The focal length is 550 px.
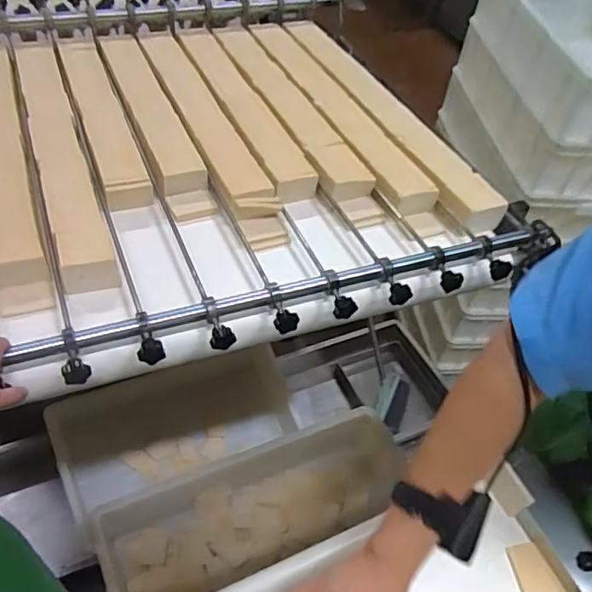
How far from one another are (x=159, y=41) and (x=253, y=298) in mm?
823

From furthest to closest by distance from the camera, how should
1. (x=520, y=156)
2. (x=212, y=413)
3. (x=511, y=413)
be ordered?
(x=212, y=413) → (x=520, y=156) → (x=511, y=413)

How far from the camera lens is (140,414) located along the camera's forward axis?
5.374ft

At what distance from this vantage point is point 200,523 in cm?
115.8

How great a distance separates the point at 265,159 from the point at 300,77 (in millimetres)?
284

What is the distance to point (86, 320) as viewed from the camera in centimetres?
79.6

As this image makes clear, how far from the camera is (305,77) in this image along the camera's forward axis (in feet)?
4.082

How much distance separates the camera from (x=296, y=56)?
4.298ft

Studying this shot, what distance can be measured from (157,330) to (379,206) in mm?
473

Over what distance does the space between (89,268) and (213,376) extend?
99.2cm

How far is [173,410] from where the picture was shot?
1669 millimetres

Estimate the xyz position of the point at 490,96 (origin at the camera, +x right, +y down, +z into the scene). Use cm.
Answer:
(52.4, -52.9, 161.1)

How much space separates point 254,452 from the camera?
3.834 ft

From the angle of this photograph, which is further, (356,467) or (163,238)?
(356,467)

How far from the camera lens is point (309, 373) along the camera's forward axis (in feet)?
6.318

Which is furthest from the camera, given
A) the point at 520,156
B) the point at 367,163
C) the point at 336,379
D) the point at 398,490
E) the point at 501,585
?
the point at 336,379

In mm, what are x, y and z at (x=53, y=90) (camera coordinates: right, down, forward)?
(-492, -406, 1146)

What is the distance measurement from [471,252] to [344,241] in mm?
219

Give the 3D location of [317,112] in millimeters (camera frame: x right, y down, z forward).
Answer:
(40, -361, 1166)

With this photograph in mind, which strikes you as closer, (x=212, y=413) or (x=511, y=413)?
(x=511, y=413)

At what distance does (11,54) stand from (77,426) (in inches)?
37.59

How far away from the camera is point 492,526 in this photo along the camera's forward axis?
69.7 cm

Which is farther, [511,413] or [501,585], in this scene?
[501,585]
